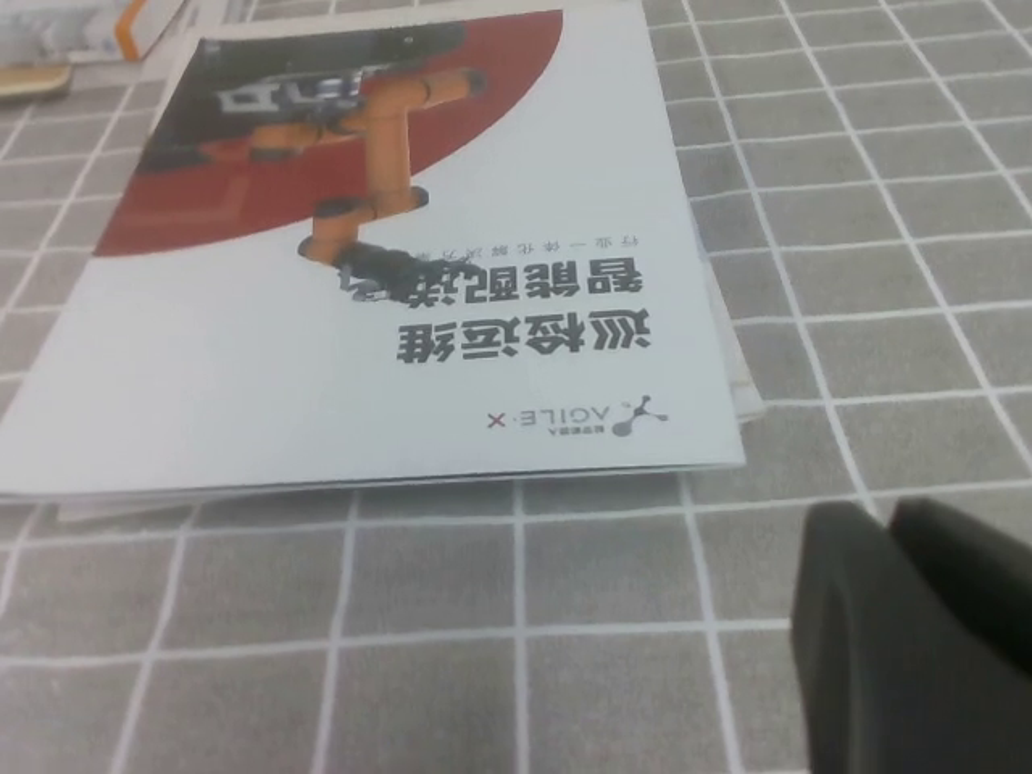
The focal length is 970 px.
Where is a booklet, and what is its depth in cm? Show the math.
Location: (373, 323)
Edges: (93, 258), (694, 228)
Size in pixels = √((694 − 93)² + (258 − 228)²) = 602 px
True size ≈ 20.9 cm
Depth = focal length × true size / size in pixels = 970 × 20.9 / 602 = 33.7 cm
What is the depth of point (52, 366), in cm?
30.4
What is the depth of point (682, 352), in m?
0.287
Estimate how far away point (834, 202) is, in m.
0.368
